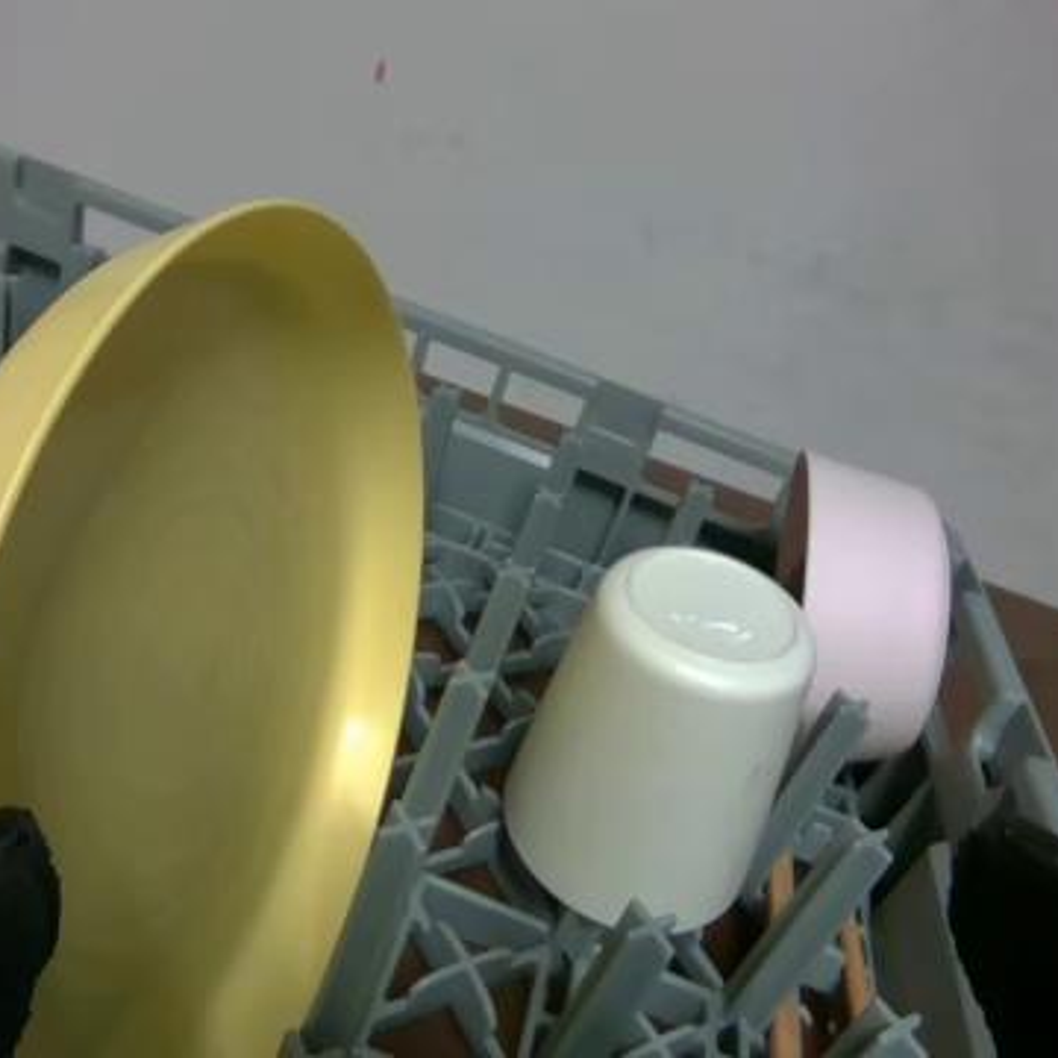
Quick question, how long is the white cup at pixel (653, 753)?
approximately 4.0 inches
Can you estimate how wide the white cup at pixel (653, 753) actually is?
approximately 2.4 inches
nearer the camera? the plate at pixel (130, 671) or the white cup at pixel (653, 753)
the plate
